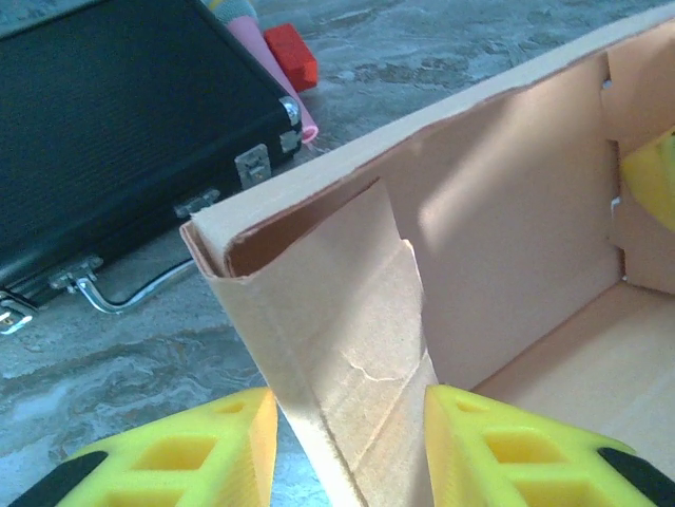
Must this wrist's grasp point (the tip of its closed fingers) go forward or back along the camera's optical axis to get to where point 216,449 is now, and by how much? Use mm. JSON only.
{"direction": "back", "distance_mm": 28}

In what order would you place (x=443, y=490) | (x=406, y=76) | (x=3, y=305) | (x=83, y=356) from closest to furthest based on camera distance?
(x=443, y=490), (x=3, y=305), (x=83, y=356), (x=406, y=76)

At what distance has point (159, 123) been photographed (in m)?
0.297

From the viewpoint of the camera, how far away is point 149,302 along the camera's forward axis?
1.006 ft

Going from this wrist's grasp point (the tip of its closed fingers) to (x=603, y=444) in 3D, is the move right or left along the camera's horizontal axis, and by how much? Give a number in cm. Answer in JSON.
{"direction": "right", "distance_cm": 3.9}

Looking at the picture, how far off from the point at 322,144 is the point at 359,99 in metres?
0.066

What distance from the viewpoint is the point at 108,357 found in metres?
0.289

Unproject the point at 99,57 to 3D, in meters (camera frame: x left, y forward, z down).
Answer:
(0.190, 0.320, -0.154)

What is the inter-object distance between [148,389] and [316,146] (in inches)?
9.38

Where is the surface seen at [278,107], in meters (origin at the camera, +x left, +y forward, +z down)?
(0.047, 0.307, -0.109)

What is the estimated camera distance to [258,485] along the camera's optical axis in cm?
7.7

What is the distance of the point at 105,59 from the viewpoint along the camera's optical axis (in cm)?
32.0

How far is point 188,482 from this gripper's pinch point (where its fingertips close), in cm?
4.3

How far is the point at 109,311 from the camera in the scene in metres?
0.290

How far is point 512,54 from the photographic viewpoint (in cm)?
43.8

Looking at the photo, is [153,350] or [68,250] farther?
[153,350]

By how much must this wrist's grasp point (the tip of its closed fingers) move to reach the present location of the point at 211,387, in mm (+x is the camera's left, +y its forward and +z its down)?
(92, 191, 56)

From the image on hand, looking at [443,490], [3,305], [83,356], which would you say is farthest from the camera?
[83,356]

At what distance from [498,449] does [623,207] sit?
5.31 inches

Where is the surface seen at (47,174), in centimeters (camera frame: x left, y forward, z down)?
(19.8, 27.5, -5.3)

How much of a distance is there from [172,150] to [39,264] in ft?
0.366

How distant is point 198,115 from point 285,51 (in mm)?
130

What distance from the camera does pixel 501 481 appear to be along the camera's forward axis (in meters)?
0.055

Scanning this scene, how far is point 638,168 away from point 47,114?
14.02 inches

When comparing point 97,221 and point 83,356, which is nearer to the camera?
point 97,221

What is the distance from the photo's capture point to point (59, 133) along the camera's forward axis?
28.9 centimetres

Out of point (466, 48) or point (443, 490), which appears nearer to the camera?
point (443, 490)
